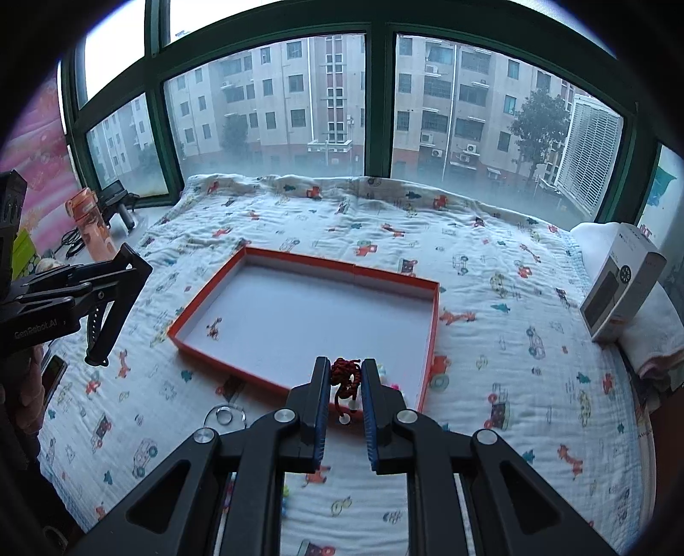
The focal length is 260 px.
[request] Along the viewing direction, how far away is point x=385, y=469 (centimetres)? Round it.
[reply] 6 centimetres
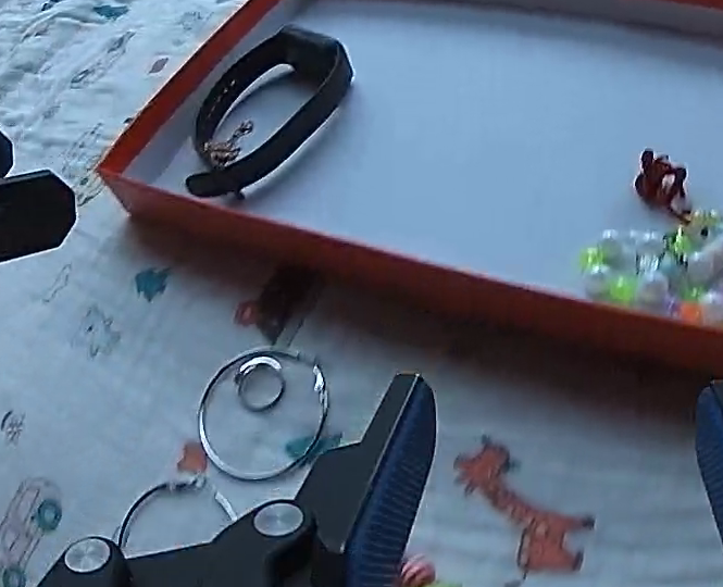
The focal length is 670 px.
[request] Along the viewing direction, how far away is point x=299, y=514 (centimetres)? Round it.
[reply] 9 centimetres
